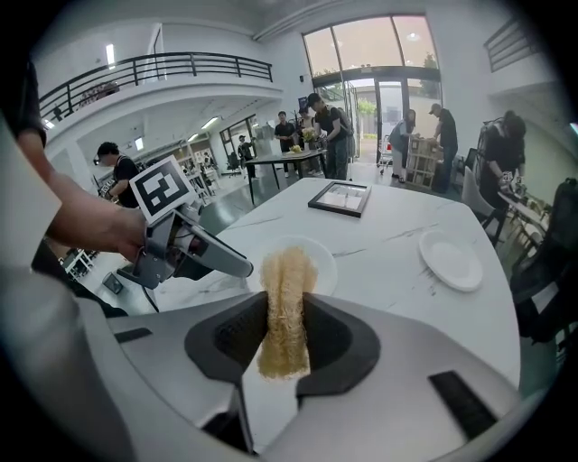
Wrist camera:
* **depth reading for the tan loofah sponge at pixel column 287, row 290:** 0.10 m
* **lens-to-surface at column 358, row 264 distance:** 0.21 m
* **distance between the surface at column 220, row 227 and the tan loofah sponge at pixel column 287, row 290:** 2.24 m
* **the surface at column 280, row 181 range from camera:** 3.17 m
* **shallower of the surface at column 347, row 129 and the surface at column 228, row 212:** The surface at column 347, row 129
* **the surface at column 220, row 227 z-depth:** 2.07 m
